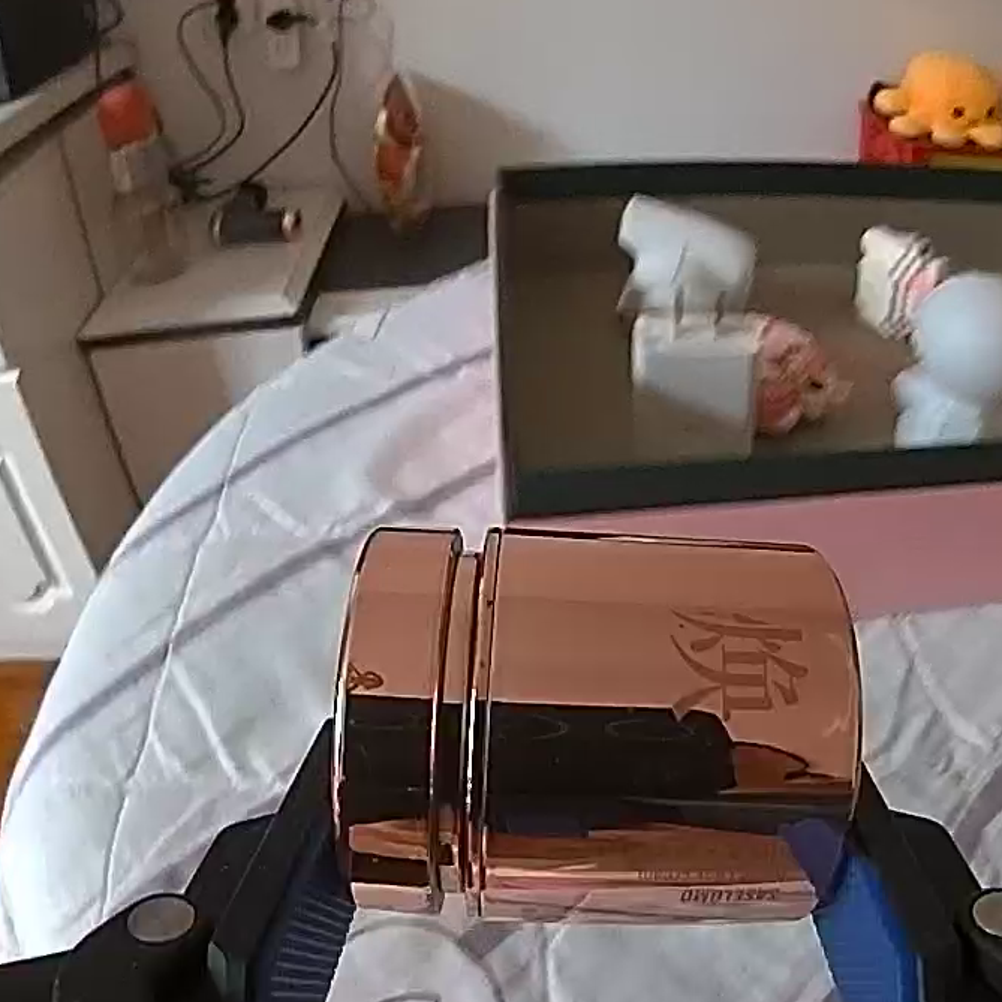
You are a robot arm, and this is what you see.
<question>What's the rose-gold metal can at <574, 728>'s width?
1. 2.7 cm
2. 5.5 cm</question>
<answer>2</answer>
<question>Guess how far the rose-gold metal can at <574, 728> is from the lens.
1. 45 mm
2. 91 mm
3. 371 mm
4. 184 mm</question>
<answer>2</answer>
